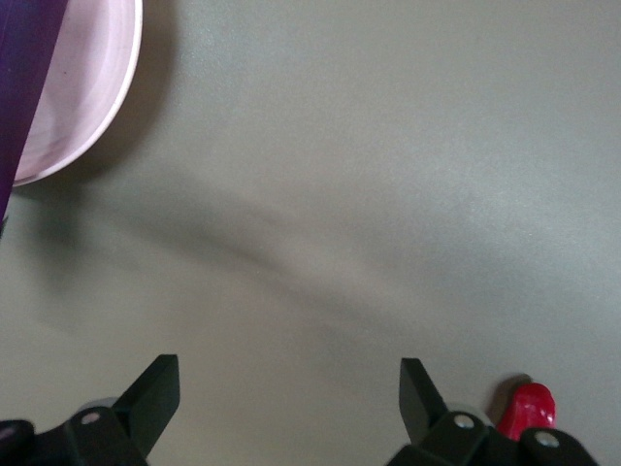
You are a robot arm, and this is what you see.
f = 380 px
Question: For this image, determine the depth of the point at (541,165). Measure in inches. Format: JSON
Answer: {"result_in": 9.3}

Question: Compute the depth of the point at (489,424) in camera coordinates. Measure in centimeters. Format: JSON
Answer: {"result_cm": 10.6}

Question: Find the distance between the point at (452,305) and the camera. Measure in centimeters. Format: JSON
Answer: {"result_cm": 26.1}

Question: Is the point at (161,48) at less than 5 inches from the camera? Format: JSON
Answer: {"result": false}

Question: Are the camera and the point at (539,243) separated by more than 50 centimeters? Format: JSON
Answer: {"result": false}

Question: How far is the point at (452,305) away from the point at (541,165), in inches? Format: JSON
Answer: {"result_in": 4.2}

